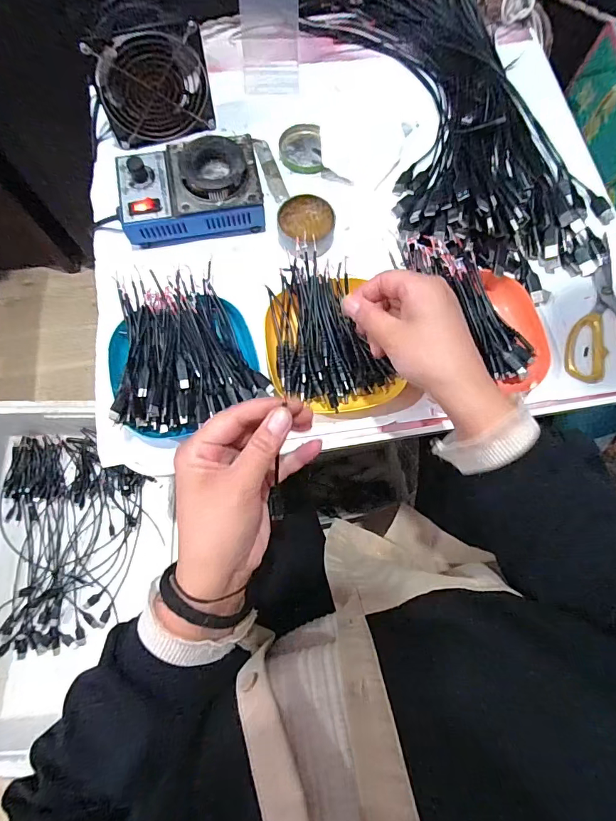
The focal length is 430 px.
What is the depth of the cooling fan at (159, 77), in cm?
47.0
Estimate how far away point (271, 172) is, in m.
0.506
